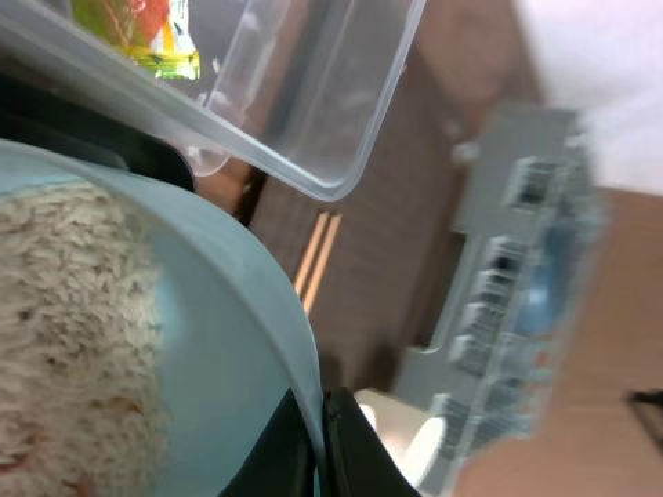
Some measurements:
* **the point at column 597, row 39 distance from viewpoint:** 22 in.
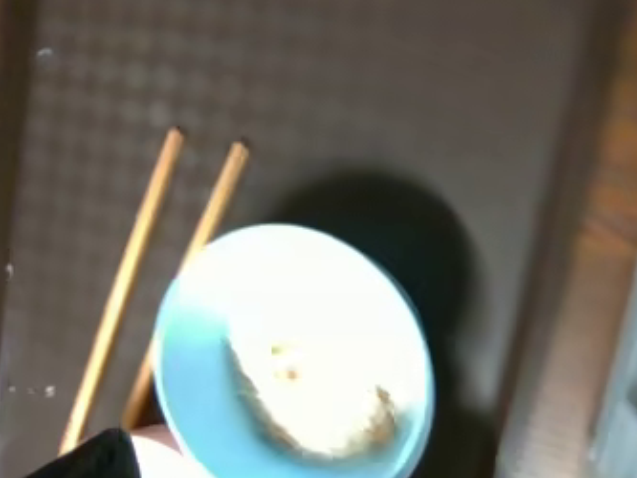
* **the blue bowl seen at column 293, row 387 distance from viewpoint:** 11 in.
